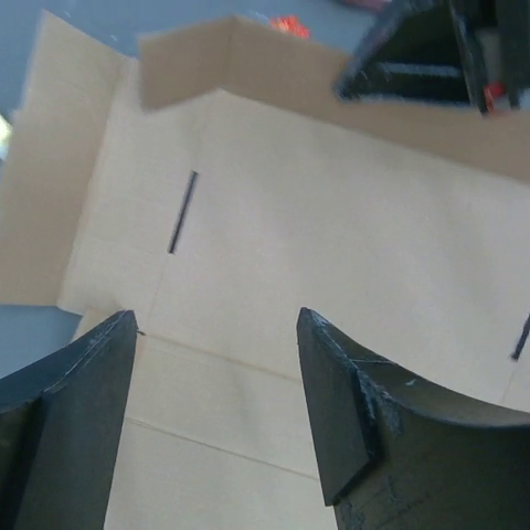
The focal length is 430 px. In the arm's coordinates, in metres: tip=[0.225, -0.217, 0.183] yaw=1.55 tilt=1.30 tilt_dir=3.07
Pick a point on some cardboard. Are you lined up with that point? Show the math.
Cardboard: pixel (399, 220)
Spot straight below the gripper: (181, 391)
Error right in the picture ≈ 0.144 m
Error up in the picture ≈ 0.109 m
Picture right, in the arm's axes = (cos(yaw), sin(yaw)) = (cos(1.55), sin(1.55)) = (0.021, 1.000)
Picture up, in the arm's axes = (-sin(yaw), cos(yaw)) = (-1.000, 0.021)
Move = error right × picture right + error up × picture up = 0.144 × (0.021, 1.000) + 0.109 × (-1.000, 0.021) = (-0.106, 0.146) m
Goal = tip + move = (0.225, -0.217) + (-0.106, 0.146) = (0.119, -0.071) m
Length of the move = √((-0.106)² + 0.146²) = 0.180 m
Lined up (within 0.02 m)? 0.180 ≥ 0.02, so no
